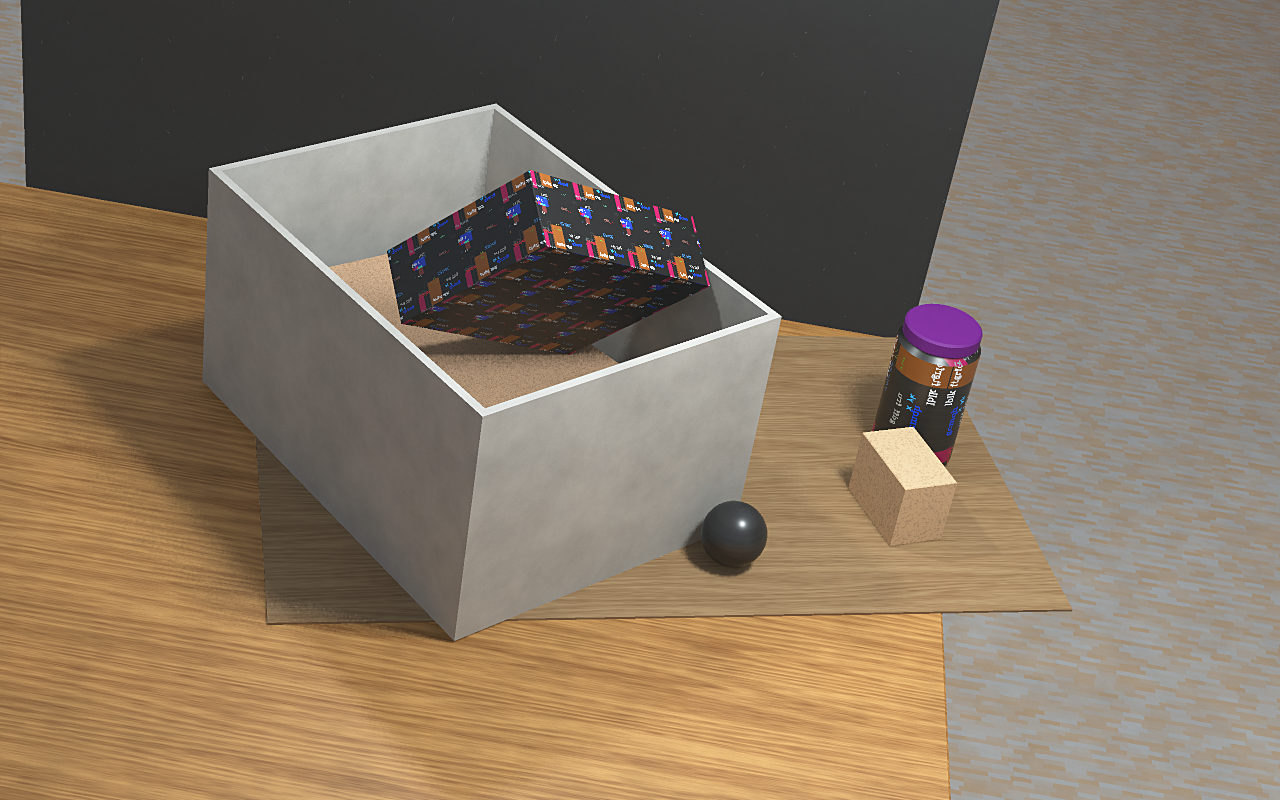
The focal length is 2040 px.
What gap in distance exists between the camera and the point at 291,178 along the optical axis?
5.819 ft

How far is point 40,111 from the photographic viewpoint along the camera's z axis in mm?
2268

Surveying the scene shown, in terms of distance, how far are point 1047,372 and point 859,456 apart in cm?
162.4

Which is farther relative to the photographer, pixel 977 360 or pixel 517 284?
pixel 977 360

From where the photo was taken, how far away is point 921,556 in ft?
5.867

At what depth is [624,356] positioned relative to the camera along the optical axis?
1832 millimetres

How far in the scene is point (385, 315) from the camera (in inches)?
68.81

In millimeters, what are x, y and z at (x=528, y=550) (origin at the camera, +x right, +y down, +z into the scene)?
(-88, 119, 1609)

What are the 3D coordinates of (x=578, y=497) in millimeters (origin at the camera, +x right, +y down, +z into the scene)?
(-49, 77, 1614)

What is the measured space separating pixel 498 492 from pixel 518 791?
224mm

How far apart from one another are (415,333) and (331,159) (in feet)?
0.599

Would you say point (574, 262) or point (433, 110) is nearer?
point (574, 262)

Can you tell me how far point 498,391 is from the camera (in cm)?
169.6

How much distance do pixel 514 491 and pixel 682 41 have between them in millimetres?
756

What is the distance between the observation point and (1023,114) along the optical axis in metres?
4.182

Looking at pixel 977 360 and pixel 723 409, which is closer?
pixel 723 409

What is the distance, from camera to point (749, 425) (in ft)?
5.627
